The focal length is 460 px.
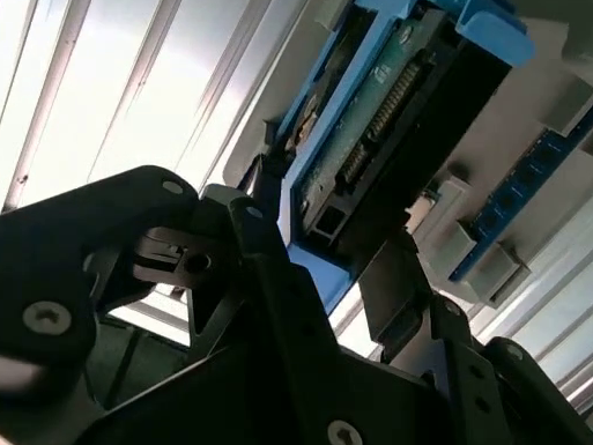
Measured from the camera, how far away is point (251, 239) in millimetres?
102

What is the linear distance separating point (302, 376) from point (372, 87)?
0.093 m

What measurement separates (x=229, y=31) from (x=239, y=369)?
8.56 inches

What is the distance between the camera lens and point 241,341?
0.082 m

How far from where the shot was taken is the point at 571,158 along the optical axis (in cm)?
28.2

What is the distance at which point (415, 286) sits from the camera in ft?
0.400

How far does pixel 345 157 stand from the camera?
5.00 inches

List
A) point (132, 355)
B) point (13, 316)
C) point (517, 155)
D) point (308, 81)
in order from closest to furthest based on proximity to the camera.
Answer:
point (13, 316), point (308, 81), point (517, 155), point (132, 355)

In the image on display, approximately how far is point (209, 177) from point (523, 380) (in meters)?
0.223

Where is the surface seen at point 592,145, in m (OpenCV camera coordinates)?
(0.174, -0.046, 0.270)

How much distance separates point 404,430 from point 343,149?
7.9cm

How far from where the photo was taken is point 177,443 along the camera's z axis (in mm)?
60

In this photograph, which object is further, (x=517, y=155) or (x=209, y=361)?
(x=517, y=155)

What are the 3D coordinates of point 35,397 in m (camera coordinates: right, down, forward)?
(-0.035, 0.024, 0.061)

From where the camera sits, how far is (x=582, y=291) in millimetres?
338

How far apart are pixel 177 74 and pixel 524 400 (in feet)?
0.763

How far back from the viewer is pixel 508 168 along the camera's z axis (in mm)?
283

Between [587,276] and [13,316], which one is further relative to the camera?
[587,276]

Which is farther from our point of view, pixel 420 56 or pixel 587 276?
pixel 587 276

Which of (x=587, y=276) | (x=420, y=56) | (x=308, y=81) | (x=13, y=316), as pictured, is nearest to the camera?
(x=13, y=316)

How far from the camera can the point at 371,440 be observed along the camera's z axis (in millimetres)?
64

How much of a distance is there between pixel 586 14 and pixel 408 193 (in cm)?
7.1

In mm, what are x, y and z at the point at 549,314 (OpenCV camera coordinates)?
(195, 71, 348)
